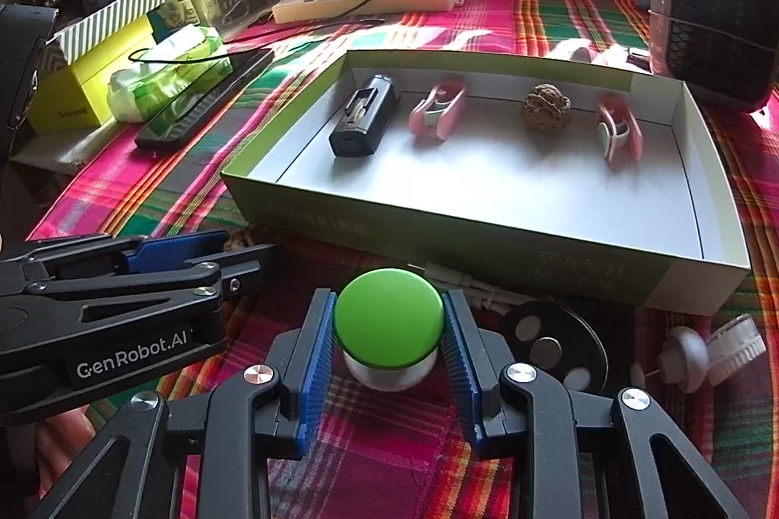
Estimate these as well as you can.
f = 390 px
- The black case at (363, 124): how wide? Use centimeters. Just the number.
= 2.9
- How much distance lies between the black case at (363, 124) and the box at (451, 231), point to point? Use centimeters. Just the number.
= 10.1
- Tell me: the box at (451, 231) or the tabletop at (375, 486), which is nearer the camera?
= tabletop
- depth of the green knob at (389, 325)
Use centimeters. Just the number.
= 10.8
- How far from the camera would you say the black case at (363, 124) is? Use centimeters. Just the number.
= 21.7
